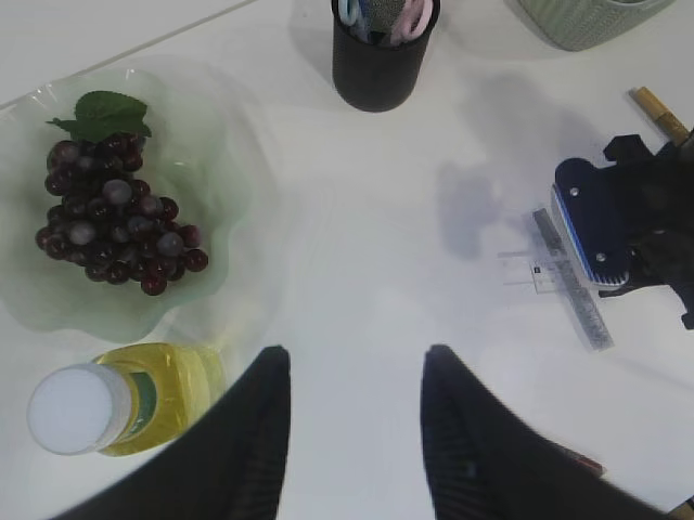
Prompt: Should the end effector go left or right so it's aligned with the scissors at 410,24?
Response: Right, I think.

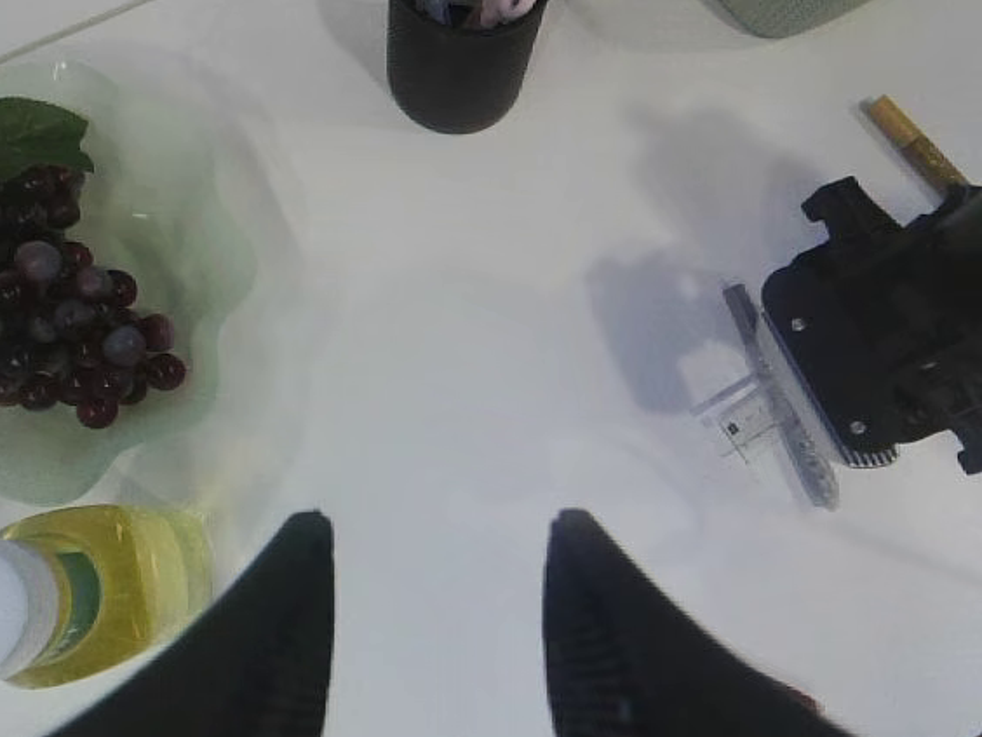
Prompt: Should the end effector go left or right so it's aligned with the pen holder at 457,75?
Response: Right, I think.

